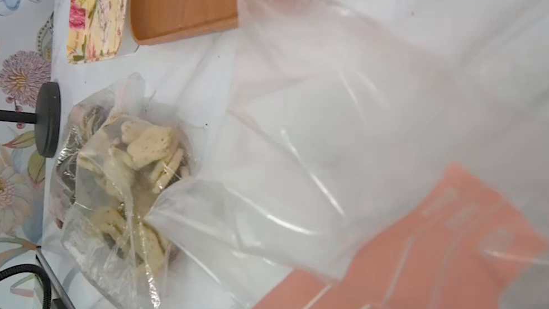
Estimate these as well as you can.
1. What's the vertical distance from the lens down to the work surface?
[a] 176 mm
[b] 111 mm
b
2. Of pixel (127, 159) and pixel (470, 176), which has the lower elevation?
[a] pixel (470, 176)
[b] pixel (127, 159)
a
